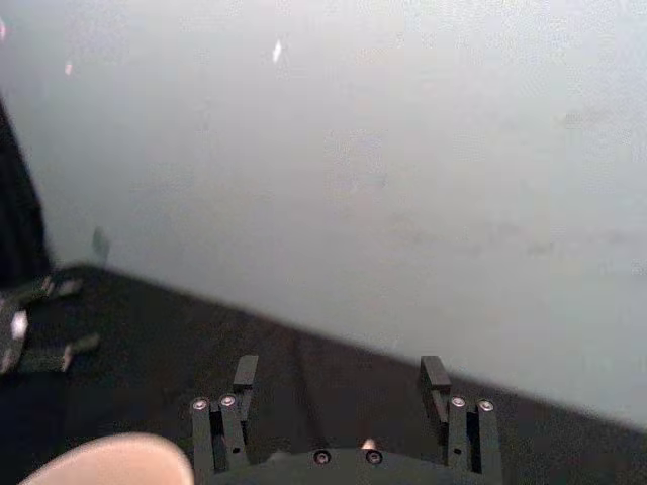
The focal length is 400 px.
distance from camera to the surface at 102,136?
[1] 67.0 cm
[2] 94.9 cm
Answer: [1]
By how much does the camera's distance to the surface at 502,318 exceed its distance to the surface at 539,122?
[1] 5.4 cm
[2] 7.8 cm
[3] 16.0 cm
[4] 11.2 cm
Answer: [2]
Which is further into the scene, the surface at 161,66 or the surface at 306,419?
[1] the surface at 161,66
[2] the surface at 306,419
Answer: [1]
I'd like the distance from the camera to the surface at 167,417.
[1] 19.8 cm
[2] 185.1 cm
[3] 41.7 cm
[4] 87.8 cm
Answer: [3]
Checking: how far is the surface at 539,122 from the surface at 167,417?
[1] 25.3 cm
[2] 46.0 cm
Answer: [2]
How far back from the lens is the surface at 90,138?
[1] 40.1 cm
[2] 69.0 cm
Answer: [2]
